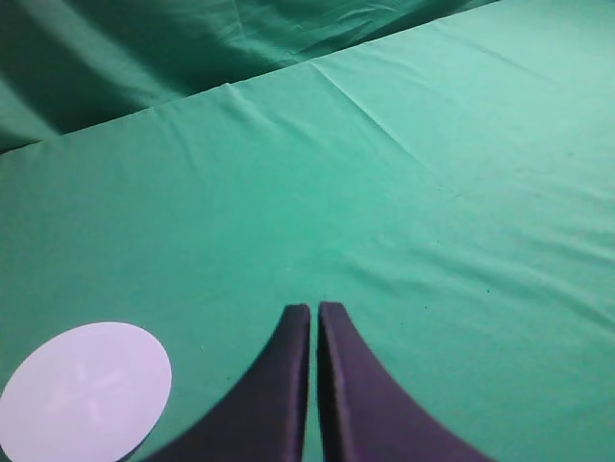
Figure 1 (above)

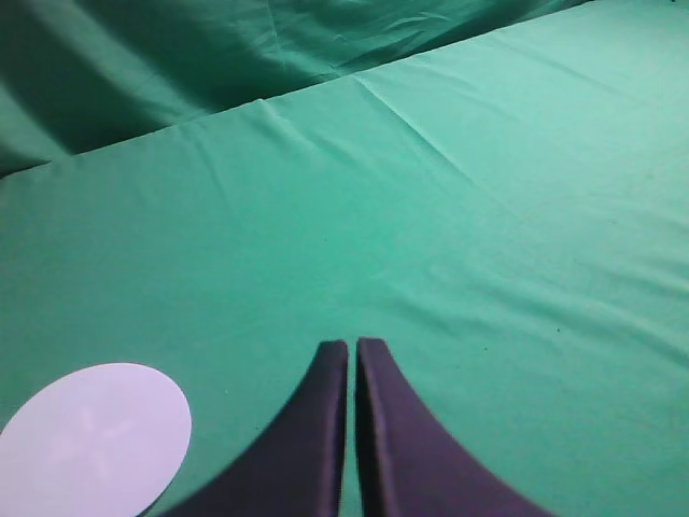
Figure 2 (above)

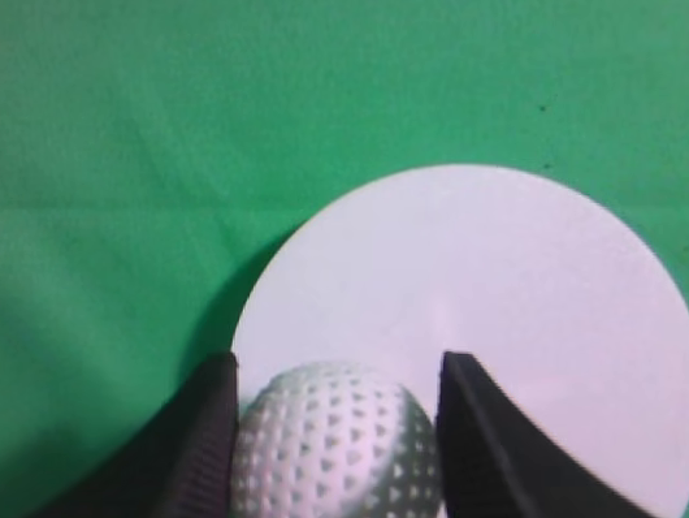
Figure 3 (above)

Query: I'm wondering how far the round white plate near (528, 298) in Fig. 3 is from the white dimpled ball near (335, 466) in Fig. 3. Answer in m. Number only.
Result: 0.083
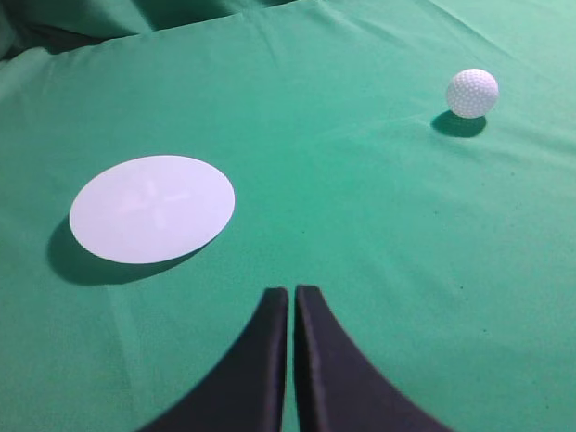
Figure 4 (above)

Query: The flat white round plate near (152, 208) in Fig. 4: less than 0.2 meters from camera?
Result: no
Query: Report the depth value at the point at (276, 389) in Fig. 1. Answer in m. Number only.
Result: 0.079
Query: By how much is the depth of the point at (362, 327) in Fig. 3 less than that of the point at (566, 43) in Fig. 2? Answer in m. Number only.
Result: 0.558
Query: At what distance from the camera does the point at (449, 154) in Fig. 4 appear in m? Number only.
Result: 0.358
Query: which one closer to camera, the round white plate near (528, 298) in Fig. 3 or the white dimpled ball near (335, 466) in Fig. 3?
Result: white dimpled ball
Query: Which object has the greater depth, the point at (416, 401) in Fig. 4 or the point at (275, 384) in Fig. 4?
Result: point at (416, 401) in Fig. 4
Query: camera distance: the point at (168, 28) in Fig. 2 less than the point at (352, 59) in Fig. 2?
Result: yes
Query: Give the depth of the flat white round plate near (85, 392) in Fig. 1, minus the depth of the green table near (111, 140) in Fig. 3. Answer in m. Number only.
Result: 0.153
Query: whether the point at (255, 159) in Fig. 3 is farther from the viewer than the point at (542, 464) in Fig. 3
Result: yes
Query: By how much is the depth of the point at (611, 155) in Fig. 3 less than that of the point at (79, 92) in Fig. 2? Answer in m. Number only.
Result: 0.456
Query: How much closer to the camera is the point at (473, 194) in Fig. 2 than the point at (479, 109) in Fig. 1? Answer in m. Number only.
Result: 0.084
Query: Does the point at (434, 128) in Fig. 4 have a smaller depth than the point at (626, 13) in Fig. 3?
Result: no
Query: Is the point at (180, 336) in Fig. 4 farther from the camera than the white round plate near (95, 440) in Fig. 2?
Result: no
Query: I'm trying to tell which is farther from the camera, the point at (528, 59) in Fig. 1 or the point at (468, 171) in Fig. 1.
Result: point at (528, 59) in Fig. 1
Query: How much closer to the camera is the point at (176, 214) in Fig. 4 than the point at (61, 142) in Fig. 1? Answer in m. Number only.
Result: 0.295
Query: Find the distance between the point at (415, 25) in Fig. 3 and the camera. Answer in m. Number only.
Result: 0.180
